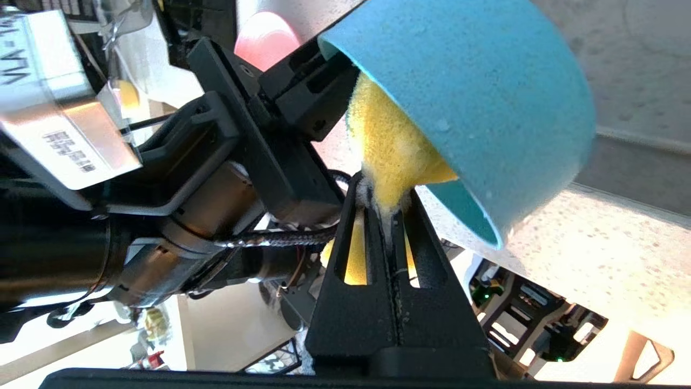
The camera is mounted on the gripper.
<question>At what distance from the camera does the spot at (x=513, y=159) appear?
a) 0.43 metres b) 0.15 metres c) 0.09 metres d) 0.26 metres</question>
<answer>c</answer>
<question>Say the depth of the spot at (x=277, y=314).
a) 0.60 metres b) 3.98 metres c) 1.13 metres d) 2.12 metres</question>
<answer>d</answer>
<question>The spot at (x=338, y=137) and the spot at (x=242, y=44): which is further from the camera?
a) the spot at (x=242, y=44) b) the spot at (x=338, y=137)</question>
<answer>a</answer>
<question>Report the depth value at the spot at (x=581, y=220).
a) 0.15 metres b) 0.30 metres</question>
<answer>b</answer>
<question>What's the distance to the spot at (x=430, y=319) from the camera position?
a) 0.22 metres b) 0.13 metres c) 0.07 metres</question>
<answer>c</answer>
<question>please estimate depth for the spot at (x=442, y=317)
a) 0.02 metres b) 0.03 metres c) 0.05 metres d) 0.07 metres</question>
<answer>d</answer>
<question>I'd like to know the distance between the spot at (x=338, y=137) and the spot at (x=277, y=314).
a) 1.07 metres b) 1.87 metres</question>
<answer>b</answer>
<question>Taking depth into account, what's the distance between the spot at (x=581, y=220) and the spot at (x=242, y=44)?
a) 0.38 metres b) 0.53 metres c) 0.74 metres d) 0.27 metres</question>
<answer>b</answer>
